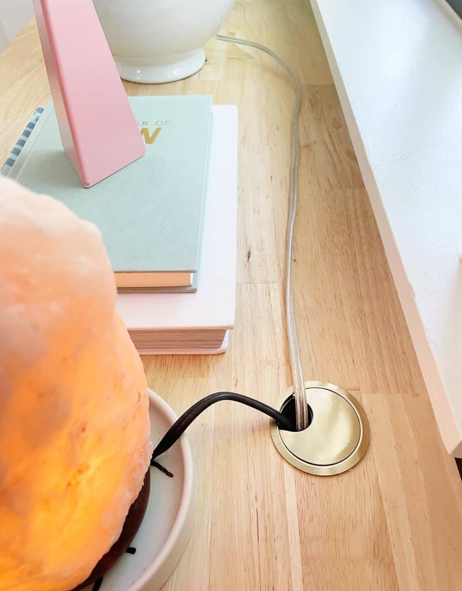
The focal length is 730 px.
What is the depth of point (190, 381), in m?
0.590
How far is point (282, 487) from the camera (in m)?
0.533
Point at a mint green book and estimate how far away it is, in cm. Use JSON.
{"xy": [138, 191], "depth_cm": 64.4}
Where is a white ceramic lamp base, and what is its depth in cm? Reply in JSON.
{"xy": [160, 67], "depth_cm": 89.5}
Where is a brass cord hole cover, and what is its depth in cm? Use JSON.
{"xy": [324, 431], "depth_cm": 55.6}
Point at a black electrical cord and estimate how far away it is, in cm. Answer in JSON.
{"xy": [204, 406], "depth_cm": 52.7}
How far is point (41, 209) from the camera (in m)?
0.342
